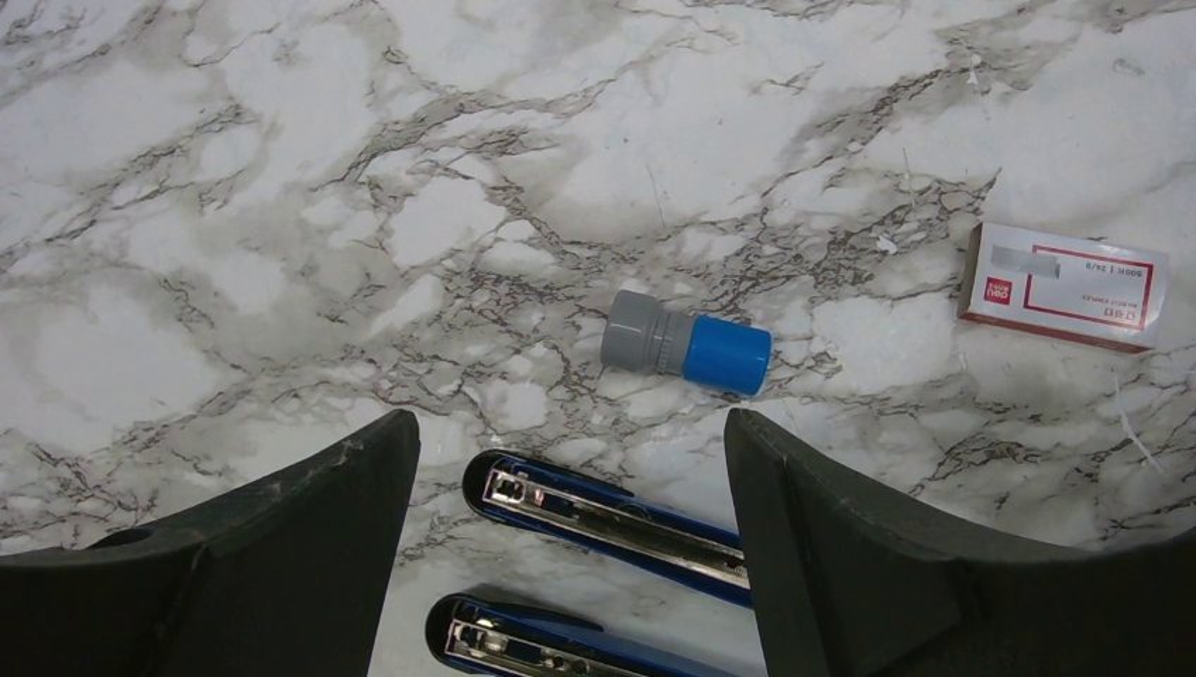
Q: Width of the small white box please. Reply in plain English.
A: For the small white box, the width is 0.040 m.
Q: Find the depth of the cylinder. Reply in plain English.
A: The cylinder has a depth from the camera of 0.238 m.
